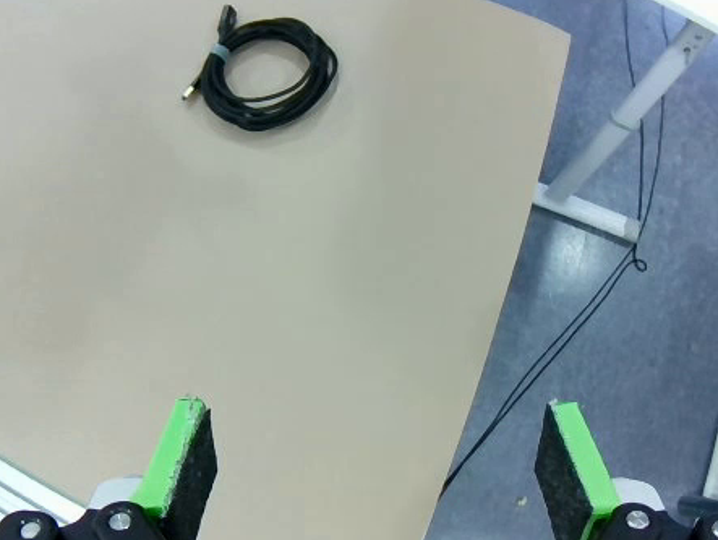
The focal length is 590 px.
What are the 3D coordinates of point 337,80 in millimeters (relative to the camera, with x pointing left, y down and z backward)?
(20, -181, -540)

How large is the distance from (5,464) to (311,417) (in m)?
0.399

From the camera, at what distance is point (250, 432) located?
45.5cm

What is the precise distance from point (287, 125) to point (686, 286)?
4.438ft

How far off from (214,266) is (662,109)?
1.603 meters

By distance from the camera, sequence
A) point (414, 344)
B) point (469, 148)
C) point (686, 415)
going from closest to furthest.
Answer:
point (414, 344)
point (469, 148)
point (686, 415)

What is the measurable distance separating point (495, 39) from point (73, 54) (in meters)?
0.443

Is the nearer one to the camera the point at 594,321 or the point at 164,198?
the point at 164,198

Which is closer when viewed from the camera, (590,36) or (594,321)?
(594,321)

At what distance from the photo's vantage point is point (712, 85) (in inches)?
64.06

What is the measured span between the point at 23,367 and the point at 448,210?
406 mm

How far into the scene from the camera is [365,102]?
53.5 cm

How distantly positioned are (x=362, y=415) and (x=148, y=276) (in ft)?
0.712

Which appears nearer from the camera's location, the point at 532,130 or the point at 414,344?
the point at 414,344

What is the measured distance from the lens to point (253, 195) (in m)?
0.507

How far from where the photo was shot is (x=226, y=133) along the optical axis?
1.710ft

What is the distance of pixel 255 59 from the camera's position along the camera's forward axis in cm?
54.3

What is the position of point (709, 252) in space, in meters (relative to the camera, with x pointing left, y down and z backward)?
(-1.006, -0.049, -1.476)

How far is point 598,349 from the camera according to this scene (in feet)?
4.599

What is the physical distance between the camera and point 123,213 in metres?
0.498

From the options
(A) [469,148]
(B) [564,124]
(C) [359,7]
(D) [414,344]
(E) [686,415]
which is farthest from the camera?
(B) [564,124]

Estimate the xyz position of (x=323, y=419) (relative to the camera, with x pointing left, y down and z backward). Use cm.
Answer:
(2.9, 12.0, -46.1)

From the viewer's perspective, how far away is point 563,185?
132.3cm
